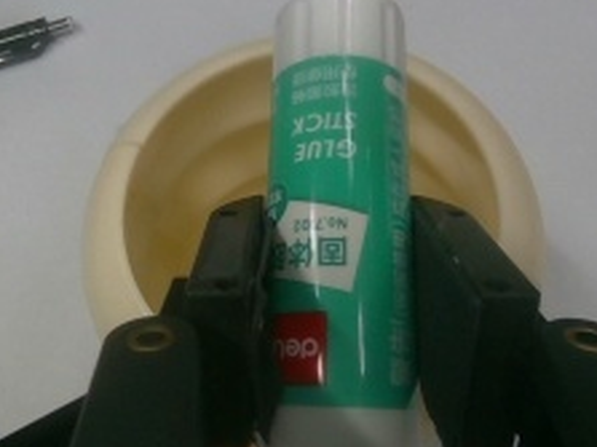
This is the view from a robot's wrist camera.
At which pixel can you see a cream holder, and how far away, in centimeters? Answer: <153, 164>, 13.2 centimetres
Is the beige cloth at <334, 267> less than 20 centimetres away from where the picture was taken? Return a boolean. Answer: I don't see the beige cloth anywhere in the frame.
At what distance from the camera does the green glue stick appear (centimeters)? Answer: 9.2 centimetres
